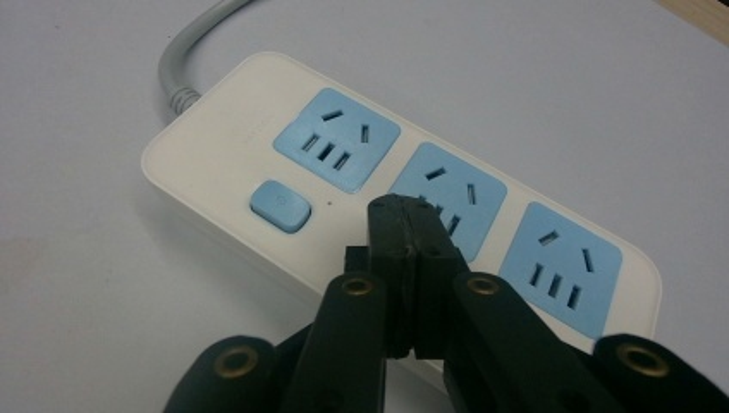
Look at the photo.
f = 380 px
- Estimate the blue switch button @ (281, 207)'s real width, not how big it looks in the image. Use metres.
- 0.012 m
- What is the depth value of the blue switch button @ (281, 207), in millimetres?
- 114 mm
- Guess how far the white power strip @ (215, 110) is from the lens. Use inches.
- 5.1 in
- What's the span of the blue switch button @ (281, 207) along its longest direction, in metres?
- 0.018 m
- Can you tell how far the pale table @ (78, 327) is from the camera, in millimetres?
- 120 mm
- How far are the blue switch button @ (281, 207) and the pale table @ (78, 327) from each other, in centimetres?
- 7.8 cm
